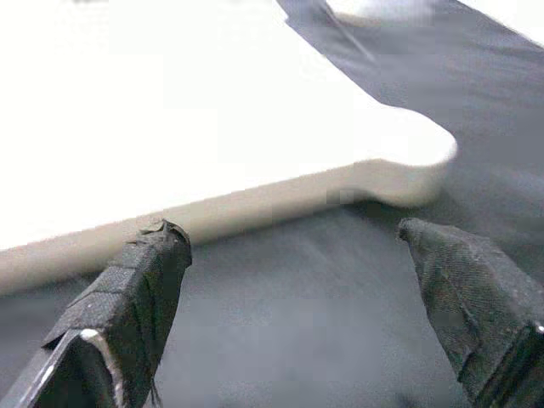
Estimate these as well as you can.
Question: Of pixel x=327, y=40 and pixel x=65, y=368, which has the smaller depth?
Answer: pixel x=65, y=368

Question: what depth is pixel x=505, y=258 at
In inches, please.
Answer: 2.9 inches

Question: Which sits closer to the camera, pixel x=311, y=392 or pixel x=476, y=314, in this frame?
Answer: pixel x=476, y=314

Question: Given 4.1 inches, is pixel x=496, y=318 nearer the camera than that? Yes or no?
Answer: yes

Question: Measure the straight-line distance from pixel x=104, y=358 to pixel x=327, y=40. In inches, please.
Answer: 16.0 inches

